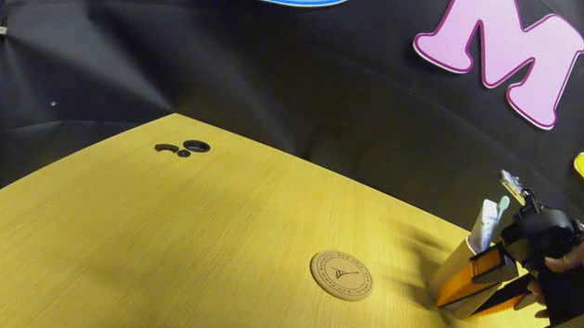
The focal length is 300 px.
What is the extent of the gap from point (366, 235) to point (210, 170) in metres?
0.274

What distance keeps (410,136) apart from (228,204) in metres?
0.381

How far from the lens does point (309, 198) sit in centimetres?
49.4

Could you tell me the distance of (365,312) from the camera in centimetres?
28.6

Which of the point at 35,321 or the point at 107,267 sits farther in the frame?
the point at 107,267

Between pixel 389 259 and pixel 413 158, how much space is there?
0.268 m

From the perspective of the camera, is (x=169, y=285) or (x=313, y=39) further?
(x=313, y=39)

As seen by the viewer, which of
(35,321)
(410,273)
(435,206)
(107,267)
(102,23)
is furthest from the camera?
(435,206)

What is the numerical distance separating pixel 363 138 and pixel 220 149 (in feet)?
0.916

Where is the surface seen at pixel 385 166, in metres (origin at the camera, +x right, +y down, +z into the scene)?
(0.197, 0.002, 0.603)

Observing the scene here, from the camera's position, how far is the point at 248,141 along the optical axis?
631mm

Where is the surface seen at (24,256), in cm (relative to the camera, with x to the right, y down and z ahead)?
(-25.4, 8.8, 18.3)

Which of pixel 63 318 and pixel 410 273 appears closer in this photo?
pixel 63 318

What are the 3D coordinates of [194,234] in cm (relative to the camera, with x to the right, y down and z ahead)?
(-11.2, 9.0, 31.8)

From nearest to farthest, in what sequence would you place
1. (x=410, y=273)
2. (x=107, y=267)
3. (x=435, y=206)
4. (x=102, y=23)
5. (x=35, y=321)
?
(x=35, y=321) → (x=107, y=267) → (x=410, y=273) → (x=102, y=23) → (x=435, y=206)

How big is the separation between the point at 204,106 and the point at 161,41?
0.187 m

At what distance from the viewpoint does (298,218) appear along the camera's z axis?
0.423m

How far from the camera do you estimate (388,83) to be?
0.507m

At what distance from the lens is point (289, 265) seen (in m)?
0.324

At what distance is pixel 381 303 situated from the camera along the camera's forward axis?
308 millimetres

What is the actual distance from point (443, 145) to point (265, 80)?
0.377 m

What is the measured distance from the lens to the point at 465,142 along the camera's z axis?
0.527m

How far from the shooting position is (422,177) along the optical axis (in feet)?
1.949
